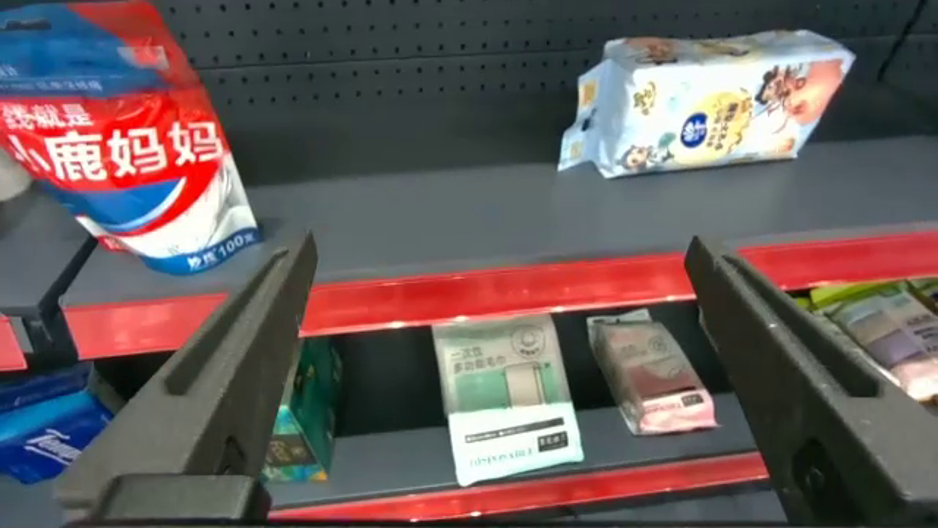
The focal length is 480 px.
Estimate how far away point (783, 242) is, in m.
0.377
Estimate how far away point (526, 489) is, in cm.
64.0
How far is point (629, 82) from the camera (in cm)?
38.8
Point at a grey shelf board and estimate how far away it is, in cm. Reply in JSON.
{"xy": [389, 464], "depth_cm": 67.5}
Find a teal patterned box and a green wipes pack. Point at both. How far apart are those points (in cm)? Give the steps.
Teal patterned box: pixel (298, 462), depth ≈ 62.7 cm
Green wipes pack: pixel (506, 390), depth ≈ 66.3 cm
Offset in the image plane ≈ 28.8 cm
Depth offset = 66.3 - 62.7 = 3.6 cm
Distance = sqrt(offset in the image plane^2 + depth offset^2) = sqrt(28.8^2 + 3.6^2) = 29.0 cm
